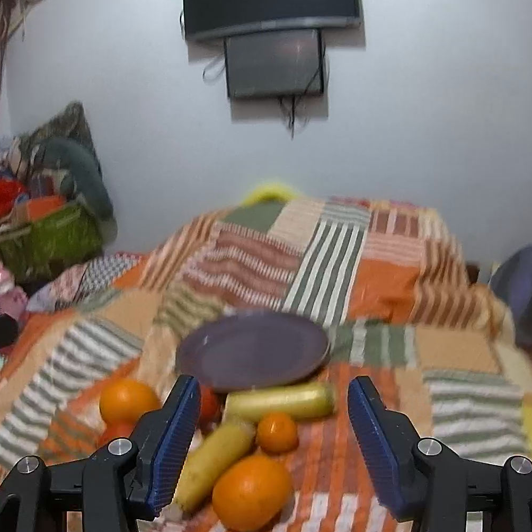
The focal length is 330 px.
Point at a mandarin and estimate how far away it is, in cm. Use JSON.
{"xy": [276, 432], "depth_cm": 27.5}
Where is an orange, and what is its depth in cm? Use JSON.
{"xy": [252, 493], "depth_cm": 19.5}
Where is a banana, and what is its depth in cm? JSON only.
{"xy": [215, 461], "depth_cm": 24.3}
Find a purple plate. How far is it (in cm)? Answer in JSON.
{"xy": [252, 351], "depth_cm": 42.5}
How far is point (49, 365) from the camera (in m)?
0.391
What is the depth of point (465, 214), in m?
1.260
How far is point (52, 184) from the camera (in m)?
1.284
